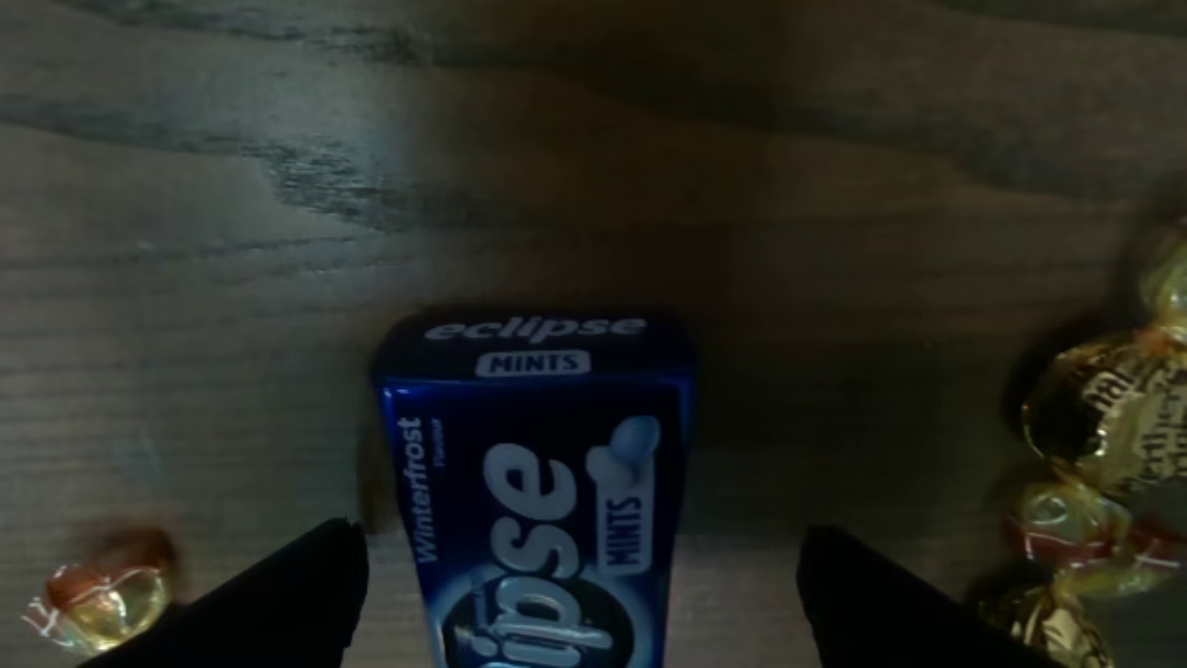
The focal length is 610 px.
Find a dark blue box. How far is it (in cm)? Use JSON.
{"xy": [538, 399], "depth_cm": 7.0}
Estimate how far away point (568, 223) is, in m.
0.085
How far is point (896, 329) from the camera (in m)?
0.093
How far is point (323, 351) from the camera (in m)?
0.092
